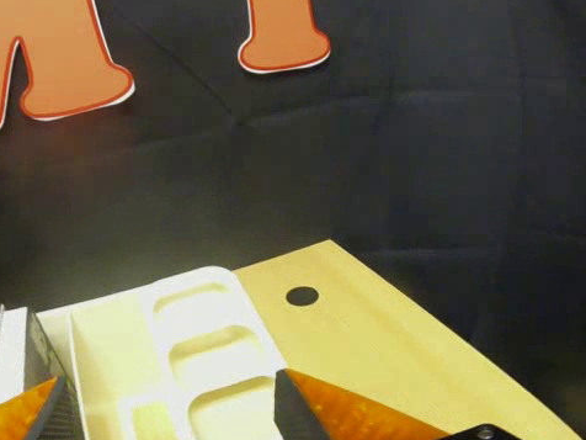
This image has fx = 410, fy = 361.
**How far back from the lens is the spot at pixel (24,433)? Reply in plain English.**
0.083 m.

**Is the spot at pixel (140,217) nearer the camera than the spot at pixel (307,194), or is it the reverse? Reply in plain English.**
The spot at pixel (140,217) is closer.

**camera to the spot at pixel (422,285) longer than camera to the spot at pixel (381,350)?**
Yes

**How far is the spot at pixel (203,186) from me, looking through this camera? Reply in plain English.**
I'd say 0.623 m.

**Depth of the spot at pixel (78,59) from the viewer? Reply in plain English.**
0.417 m.

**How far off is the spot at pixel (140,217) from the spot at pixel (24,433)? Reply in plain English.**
It comes to 0.540 m.

